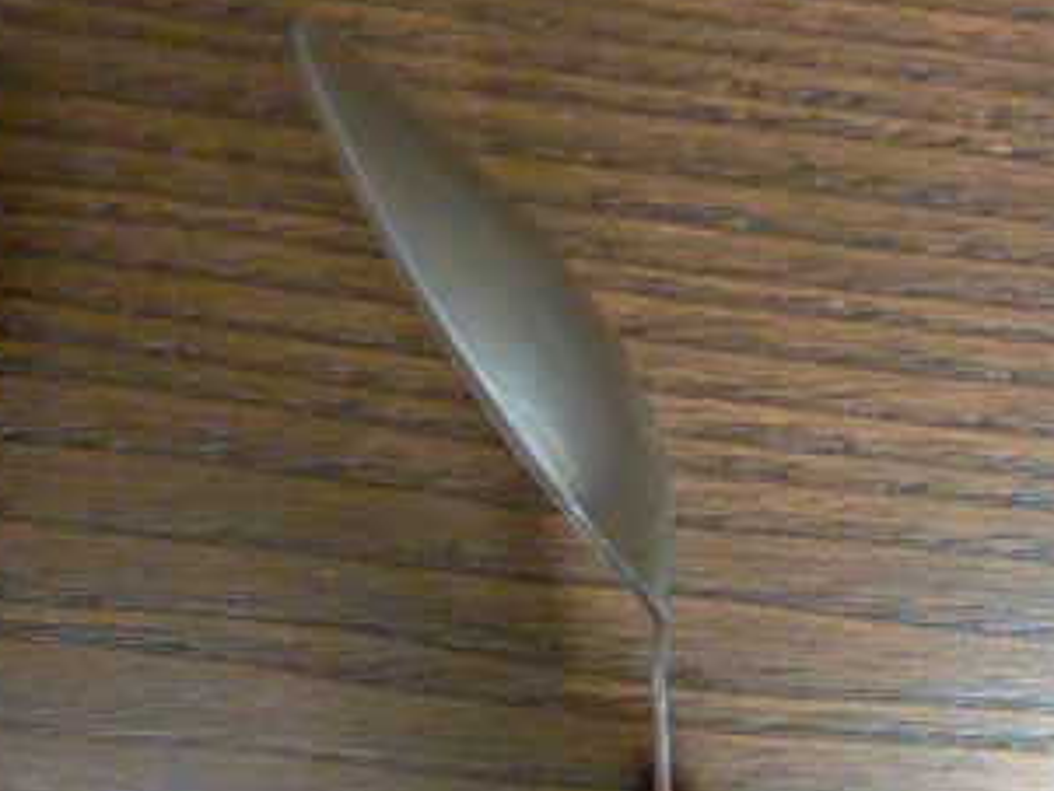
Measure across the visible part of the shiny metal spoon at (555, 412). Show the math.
Real size ≈ 1.1 cm
Opposite edges: (504, 436), (634, 377)
Size in pixels = √((634 - 504)² + (436 - 377)²) = 143 px
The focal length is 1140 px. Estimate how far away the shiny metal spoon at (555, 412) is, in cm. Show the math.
Depth = focal length × real size / size in pixels = 1140 × 1.1 / 143 = 8.8 cm
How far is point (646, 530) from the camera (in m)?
0.088
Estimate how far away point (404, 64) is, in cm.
8.0
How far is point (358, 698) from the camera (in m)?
0.092
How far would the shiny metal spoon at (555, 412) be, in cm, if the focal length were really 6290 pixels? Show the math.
Depth = focal length × real size / size in pixels = 6290 × 1.1 / 143 = 48.4 cm
